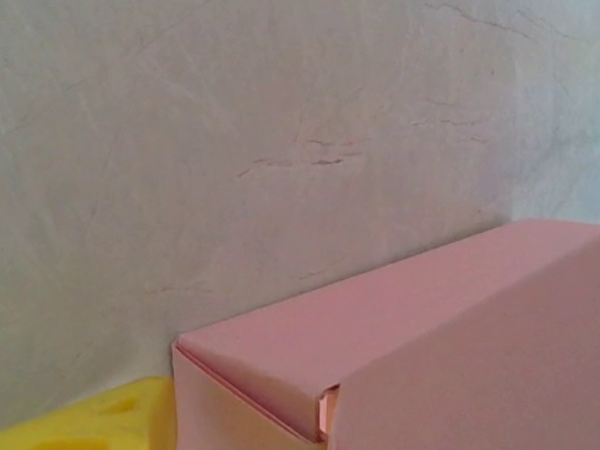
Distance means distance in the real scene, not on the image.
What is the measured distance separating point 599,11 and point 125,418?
0.822 ft

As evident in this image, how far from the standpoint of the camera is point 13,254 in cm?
8.1

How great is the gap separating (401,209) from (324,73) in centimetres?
4.9

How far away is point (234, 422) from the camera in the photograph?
0.303 ft

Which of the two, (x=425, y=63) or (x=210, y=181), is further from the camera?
(x=425, y=63)

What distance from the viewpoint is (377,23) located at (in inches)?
5.30

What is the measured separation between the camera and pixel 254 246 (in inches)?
4.65

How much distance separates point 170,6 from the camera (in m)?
0.093

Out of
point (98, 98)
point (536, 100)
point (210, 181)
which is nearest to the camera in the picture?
point (98, 98)

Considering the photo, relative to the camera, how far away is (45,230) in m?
0.084

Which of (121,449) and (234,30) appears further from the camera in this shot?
(234,30)

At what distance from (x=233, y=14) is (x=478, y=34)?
0.097m

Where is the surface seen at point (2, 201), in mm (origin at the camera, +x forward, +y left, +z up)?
(78, 45, 4)

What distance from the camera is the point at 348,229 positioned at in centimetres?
14.1

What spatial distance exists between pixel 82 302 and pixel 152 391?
0.83 inches

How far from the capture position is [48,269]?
0.086m

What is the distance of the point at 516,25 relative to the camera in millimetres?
187

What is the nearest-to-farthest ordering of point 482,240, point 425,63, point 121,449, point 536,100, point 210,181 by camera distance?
point 121,449 → point 210,181 → point 425,63 → point 482,240 → point 536,100

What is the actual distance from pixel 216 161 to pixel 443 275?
2.71 inches

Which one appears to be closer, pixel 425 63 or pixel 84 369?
pixel 84 369

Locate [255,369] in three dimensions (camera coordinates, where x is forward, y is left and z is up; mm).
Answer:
(90, 7, -23)

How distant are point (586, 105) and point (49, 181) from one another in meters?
0.233

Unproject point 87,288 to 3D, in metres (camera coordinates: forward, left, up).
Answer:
(0.091, 0.036, -0.011)
